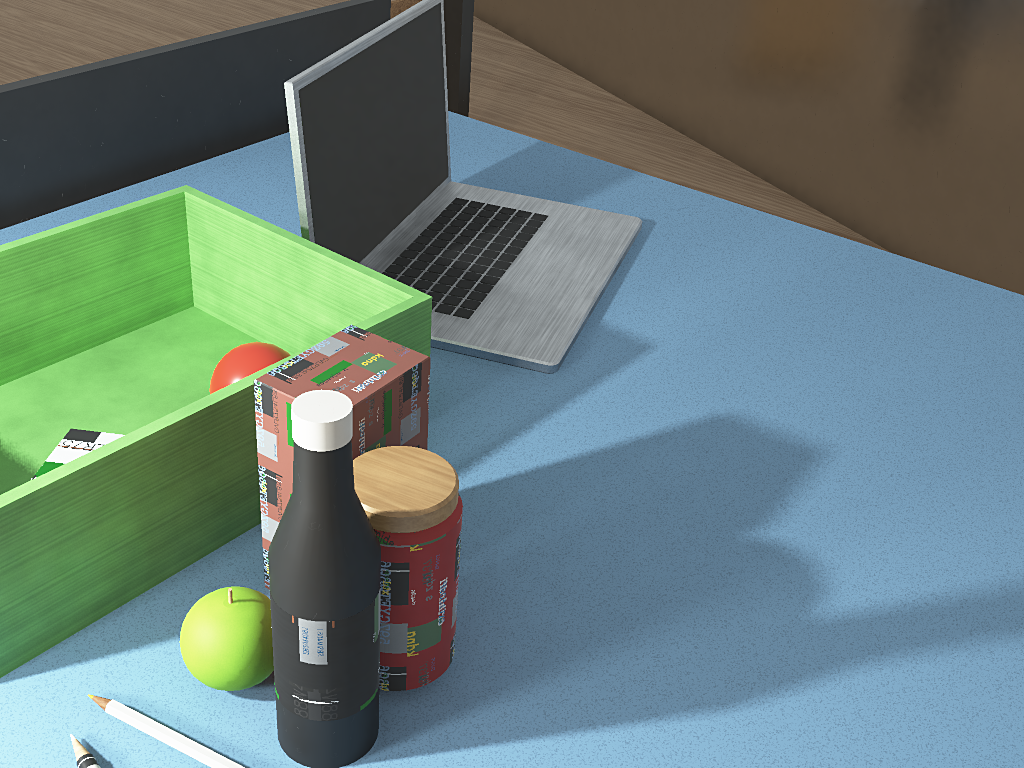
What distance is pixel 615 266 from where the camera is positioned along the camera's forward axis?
4.101 ft

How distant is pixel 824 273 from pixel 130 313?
720 mm

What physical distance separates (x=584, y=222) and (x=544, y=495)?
495mm

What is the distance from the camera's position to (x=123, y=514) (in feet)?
2.491

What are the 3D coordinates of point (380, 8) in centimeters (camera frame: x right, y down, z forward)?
(-18.1, -51.7, 164.2)

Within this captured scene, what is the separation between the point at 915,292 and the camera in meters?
1.270

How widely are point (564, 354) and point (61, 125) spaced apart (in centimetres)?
62.9

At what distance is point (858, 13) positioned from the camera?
3.090 meters

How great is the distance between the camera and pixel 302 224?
1.079 m

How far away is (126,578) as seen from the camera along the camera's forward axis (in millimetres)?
783

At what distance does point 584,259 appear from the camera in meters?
1.256

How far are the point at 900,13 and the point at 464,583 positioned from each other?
2.591m

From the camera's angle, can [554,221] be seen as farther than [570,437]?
Yes

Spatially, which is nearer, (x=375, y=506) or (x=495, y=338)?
(x=375, y=506)

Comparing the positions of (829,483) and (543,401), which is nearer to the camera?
(829,483)

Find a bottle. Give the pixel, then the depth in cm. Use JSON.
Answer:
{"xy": [325, 595], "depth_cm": 61.8}

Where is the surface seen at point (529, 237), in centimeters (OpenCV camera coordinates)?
(1.9, -15.9, 129.1)

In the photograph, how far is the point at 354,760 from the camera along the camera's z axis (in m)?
0.693

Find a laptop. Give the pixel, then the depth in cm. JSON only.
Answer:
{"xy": [433, 225], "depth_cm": 130.0}
